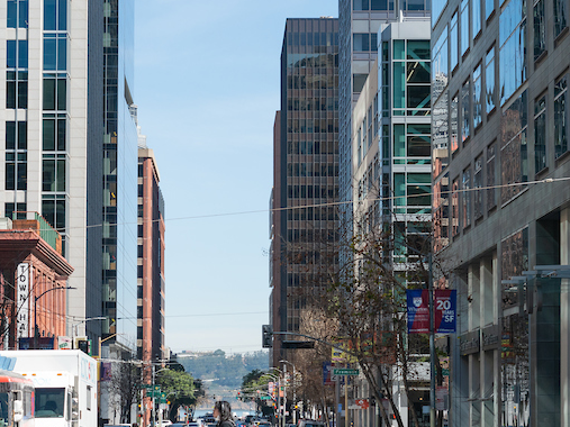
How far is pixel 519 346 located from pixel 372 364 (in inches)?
672

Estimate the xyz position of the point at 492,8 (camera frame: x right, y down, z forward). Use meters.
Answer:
(8.86, -8.76, 59.10)

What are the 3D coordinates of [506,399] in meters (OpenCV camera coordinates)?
(8.80, 7.43, 54.35)

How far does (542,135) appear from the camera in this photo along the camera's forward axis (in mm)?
49556

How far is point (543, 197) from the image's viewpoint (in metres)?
48.0

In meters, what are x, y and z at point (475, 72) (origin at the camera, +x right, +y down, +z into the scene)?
(8.74, -6.50, 63.64)

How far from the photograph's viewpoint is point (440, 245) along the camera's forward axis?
238 ft

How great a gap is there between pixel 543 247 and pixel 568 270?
29.4 ft

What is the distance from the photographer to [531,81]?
169ft

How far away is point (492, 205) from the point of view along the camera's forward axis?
57.8 m

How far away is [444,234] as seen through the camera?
239 feet

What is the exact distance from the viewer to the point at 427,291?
54068 mm

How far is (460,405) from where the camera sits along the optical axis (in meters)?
67.4

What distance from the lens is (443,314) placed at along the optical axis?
53543mm
